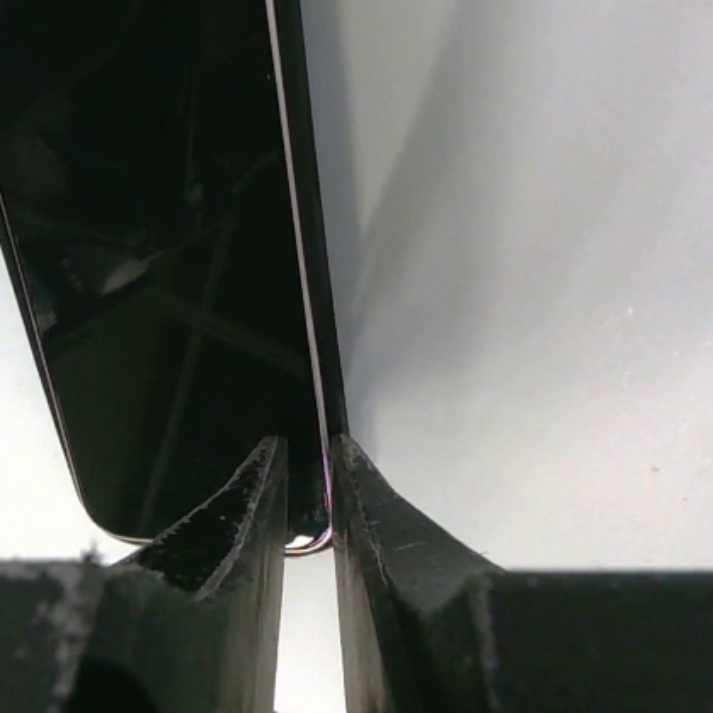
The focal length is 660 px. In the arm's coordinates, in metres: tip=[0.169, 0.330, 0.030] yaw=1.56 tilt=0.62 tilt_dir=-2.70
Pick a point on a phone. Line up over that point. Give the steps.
Phone: pixel (138, 96)
Where the gripper would land: (304, 434)
Error right in the image ≈ -0.033 m
Error up in the image ≈ 0.073 m
Image right, in the arm's axes = (cos(yaw), sin(yaw)) = (cos(1.56), sin(1.56)) = (0.011, 1.000)
Image up, in the arm's axes = (-sin(yaw), cos(yaw)) = (-1.000, 0.011)
Move = error right · image right + error up · image up = -0.033 · (0.011, 1.000) + 0.073 · (-1.000, 0.011) = (-0.073, -0.032) m
Target = tip + move = (0.169, 0.330) + (-0.073, -0.032) = (0.096, 0.298) m
Distance to move = √((-0.073)² + (-0.032)²) = 0.080 m
Lined up to begin with (within 0.02 m)? 0.080 ≥ 0.02, so no
